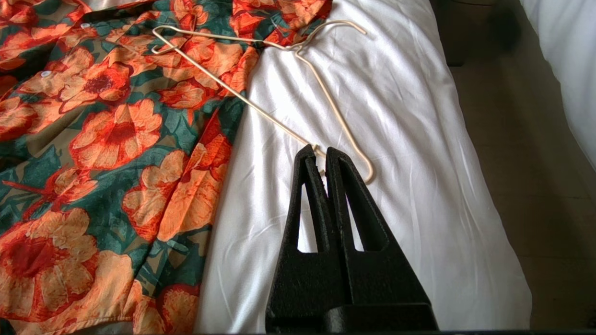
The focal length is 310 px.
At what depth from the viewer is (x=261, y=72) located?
410 millimetres

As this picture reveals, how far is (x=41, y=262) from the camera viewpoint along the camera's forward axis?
0.269 metres

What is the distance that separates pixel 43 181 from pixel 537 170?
1327 mm

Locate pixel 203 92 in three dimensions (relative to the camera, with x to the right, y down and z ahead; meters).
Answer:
(-0.120, -0.095, 0.391)

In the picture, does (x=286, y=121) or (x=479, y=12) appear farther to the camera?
(x=479, y=12)

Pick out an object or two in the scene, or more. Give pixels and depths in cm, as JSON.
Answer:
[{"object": "shirt", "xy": [112, 138], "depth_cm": 34.7}]

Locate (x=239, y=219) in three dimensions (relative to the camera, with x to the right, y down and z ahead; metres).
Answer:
(-0.055, 0.049, 0.290)

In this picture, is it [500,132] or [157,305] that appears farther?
[500,132]

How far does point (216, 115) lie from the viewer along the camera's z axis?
35.3 centimetres

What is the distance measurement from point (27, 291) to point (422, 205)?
14.30 inches

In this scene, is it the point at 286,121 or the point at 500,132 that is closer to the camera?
the point at 286,121

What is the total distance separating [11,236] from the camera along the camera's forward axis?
10.98 inches

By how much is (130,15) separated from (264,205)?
1.350ft

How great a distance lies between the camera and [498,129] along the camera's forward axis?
1.167 meters

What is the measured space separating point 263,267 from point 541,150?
4.095ft

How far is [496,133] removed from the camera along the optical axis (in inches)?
45.57

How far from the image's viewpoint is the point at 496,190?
1.017 meters

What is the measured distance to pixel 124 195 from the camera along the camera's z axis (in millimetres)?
295
